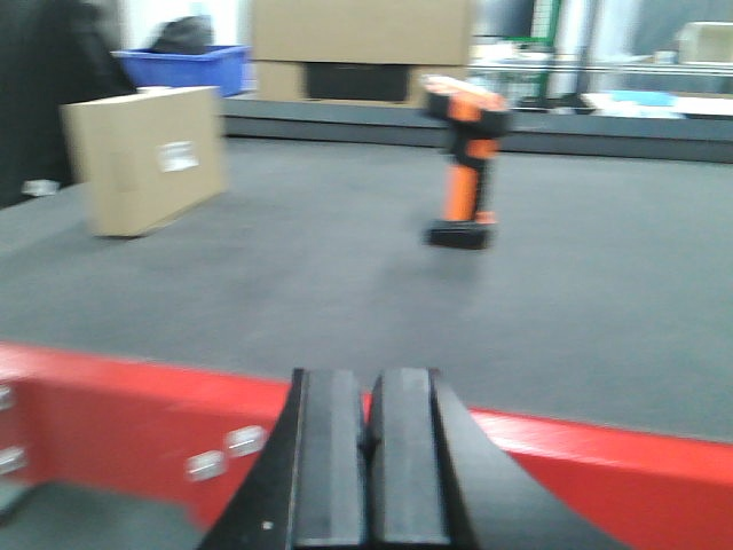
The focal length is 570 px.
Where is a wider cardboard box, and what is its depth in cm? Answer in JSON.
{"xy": [146, 149], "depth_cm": 63.7}
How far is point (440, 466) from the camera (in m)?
0.091
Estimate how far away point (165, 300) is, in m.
0.493
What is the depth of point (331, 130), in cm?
122.6
